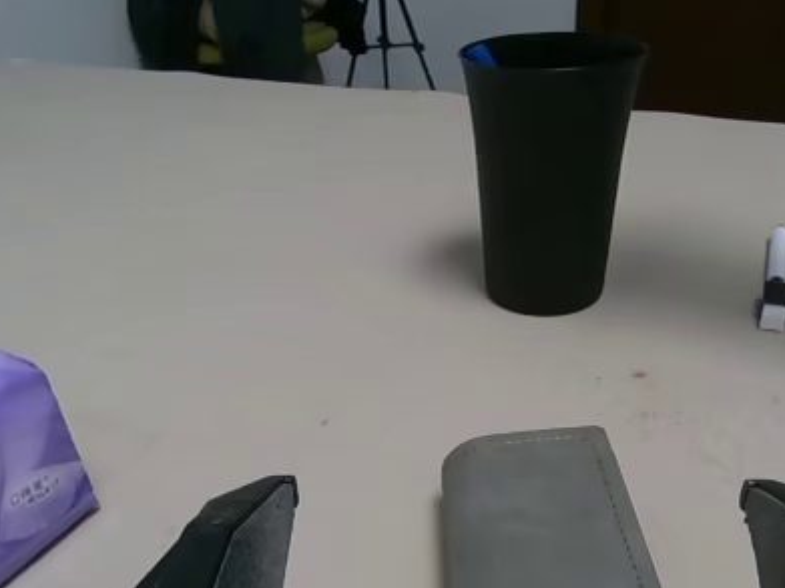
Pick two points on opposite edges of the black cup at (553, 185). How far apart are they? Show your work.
Physical size ≈ 13.3 cm
Opposite edges: (553, 33), (553, 314)
Size in the image = 314 - 33 = 281 px
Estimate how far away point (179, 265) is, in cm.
45.0
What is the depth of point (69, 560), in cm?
26.0
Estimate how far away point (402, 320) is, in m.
0.386
